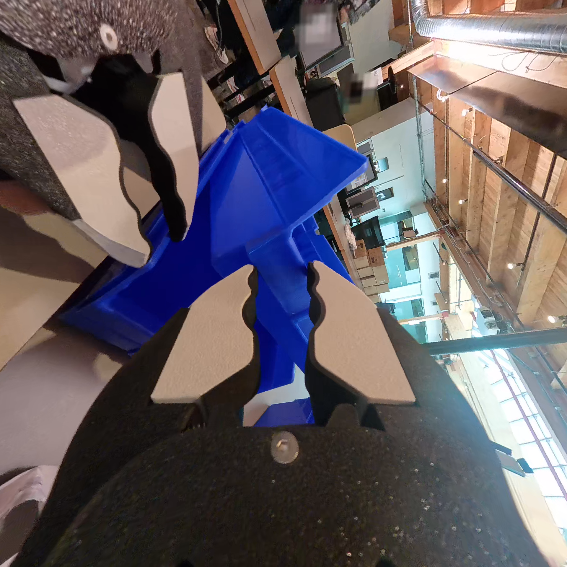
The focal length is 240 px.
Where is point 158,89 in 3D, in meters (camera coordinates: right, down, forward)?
(-0.055, -0.085, 0.105)

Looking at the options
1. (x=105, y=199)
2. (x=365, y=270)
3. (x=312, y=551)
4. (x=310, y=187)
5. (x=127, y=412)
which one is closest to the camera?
(x=312, y=551)

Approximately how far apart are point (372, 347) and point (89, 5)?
138 millimetres

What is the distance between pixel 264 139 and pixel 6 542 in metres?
0.350

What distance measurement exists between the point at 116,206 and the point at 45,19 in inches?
2.30

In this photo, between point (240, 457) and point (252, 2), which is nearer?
point (240, 457)

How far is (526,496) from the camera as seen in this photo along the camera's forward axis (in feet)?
13.609

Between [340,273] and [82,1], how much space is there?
368mm

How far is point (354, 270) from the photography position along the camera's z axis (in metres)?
2.170

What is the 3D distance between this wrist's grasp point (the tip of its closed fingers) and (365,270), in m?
2.471

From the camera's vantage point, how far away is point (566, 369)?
11.836ft

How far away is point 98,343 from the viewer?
224 millimetres

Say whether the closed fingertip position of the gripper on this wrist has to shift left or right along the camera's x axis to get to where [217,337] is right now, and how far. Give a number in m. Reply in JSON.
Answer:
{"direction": "left", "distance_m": 0.022}

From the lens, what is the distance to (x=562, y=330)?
75.8cm

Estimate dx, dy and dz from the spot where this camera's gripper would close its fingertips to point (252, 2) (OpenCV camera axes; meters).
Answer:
(-0.166, -1.488, 1.125)

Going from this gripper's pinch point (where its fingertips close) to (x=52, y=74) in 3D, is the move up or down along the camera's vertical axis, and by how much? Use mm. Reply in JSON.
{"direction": "up", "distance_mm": 59}

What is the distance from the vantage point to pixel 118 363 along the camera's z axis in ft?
0.774

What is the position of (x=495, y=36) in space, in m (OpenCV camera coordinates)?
(2.262, -2.630, 2.533)

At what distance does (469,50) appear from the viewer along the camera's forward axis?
131.08 inches

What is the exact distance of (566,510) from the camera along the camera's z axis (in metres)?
3.828

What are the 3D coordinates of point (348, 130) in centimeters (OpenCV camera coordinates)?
(38.2, -89.8, 140.1)

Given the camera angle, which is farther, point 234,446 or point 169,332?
point 169,332

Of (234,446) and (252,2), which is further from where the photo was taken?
(252,2)

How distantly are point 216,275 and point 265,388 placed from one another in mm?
151

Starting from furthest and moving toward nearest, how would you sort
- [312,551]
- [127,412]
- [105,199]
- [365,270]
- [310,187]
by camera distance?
[365,270] > [310,187] > [105,199] > [127,412] > [312,551]

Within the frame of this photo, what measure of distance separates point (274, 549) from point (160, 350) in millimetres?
57

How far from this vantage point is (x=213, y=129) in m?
0.352
